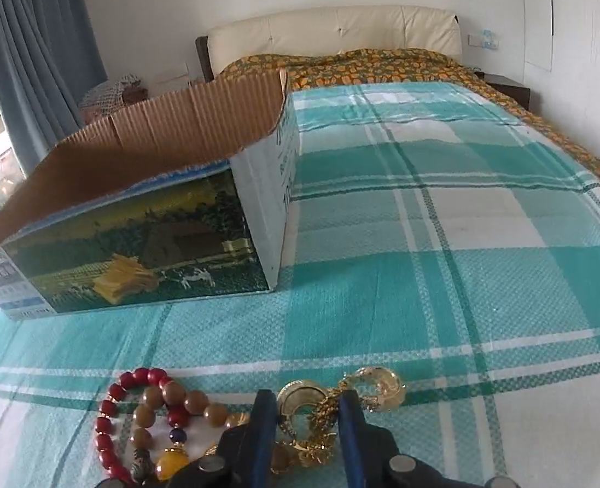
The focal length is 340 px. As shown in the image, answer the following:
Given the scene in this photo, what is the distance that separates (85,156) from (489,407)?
447 millimetres

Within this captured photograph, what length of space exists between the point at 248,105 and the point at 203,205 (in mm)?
195

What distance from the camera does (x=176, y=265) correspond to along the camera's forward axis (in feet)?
0.61

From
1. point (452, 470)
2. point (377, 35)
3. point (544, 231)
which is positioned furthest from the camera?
point (377, 35)

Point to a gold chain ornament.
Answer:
[320, 413]

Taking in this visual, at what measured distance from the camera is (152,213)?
0.528 feet

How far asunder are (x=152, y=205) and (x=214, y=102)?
0.645 ft

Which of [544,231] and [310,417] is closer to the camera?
[310,417]

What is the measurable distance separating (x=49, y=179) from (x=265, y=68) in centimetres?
178.6

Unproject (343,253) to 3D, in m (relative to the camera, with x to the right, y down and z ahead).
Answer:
(0.028, 0.006, 0.213)

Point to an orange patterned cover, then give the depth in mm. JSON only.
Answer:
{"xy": [366, 66], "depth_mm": 1803}

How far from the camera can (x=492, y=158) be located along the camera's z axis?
0.963 feet

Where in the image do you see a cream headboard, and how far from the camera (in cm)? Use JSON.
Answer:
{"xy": [333, 30], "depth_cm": 185.6}

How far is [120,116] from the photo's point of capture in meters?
0.32

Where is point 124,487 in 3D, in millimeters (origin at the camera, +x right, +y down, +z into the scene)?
(-45, 58, 59)

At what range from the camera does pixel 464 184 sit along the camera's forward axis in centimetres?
25.9

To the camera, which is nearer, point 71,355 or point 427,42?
point 71,355

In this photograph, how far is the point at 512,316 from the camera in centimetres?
15.3

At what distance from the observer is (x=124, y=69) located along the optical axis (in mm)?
2101

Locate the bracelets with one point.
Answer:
(147, 433)

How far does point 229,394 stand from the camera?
5.79 inches
